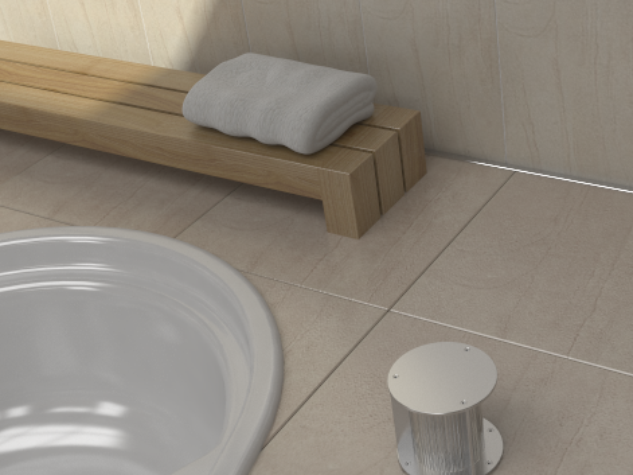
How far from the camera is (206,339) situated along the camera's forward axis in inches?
83.0

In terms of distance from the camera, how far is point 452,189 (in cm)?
230

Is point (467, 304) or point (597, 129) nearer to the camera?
point (467, 304)

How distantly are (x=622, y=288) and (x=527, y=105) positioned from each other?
1.50 ft

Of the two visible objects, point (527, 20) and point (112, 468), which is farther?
point (112, 468)

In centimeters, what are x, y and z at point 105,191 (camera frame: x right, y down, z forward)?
(-43, -10, 248)

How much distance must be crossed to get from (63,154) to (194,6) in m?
0.43

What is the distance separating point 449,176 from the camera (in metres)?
2.34

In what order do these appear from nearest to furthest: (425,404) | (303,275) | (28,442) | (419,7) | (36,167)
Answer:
(425,404)
(303,275)
(419,7)
(28,442)
(36,167)

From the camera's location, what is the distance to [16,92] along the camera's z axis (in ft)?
8.63

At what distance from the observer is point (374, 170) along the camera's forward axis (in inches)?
86.3

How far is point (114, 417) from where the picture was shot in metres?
2.42

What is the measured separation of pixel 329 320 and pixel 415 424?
387 mm

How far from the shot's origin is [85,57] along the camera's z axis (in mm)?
2753

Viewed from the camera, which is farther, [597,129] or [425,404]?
[597,129]

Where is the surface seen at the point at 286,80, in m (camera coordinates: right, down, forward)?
(-0.06, -0.30, 2.29)

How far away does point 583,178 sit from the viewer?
2.26 meters

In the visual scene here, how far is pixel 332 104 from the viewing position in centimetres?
217

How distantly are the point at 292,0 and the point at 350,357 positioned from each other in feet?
2.85

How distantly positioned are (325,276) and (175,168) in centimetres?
57

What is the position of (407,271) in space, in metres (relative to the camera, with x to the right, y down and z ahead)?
(0.16, 0.06, 2.09)

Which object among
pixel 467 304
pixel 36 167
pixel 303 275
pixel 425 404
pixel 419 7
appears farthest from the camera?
pixel 36 167

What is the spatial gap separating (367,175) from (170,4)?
0.75m
